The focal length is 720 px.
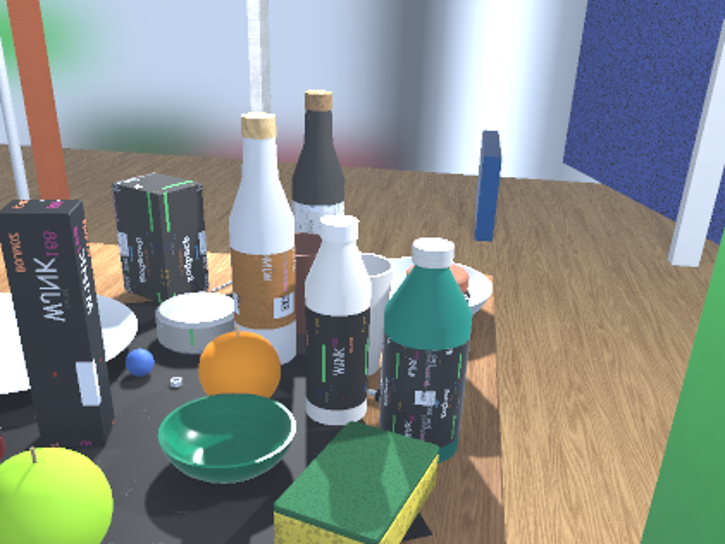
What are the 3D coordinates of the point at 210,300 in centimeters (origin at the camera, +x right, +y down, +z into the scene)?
(-15.8, 3.2, 75.1)

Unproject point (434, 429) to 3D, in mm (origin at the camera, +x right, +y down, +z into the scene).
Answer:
(56, 122, 542)

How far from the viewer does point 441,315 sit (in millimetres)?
513

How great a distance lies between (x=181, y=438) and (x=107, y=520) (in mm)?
122

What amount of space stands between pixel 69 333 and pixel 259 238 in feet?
0.614

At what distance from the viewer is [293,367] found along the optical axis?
693 millimetres

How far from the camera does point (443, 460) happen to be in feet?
1.829

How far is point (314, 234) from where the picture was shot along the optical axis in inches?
30.81

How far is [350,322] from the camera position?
0.568m

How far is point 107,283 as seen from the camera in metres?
0.881

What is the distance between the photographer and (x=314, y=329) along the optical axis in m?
0.575

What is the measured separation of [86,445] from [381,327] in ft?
0.901

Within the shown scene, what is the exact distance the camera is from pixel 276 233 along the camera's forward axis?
649 millimetres
